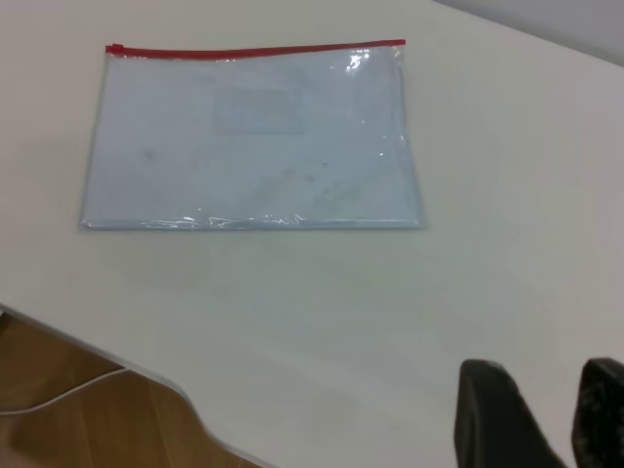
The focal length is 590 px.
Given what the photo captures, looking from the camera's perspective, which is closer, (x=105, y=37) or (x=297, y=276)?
(x=297, y=276)

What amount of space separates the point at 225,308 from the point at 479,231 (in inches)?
9.89

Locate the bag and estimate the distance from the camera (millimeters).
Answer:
(253, 147), 600 millimeters

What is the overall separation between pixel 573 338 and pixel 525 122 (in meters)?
0.25

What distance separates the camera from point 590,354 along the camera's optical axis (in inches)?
20.09

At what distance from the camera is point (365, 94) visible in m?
0.65

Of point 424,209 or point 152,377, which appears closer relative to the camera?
point 152,377

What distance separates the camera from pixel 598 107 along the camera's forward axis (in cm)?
67.0

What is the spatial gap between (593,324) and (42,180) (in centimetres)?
51.7

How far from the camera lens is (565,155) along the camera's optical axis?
62.9 centimetres

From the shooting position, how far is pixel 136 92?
2.059ft

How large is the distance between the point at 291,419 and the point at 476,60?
1.537 ft

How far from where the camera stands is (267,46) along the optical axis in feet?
2.23

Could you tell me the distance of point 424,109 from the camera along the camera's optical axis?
0.65 meters

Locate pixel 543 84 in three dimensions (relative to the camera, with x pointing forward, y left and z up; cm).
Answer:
(68.3, -27.0, 17.7)

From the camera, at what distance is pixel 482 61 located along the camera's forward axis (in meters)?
0.69

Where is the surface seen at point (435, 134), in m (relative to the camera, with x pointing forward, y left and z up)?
(0.630, -0.136, 0.111)

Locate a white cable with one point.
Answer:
(78, 388)

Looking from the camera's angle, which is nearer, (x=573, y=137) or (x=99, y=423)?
(x=573, y=137)
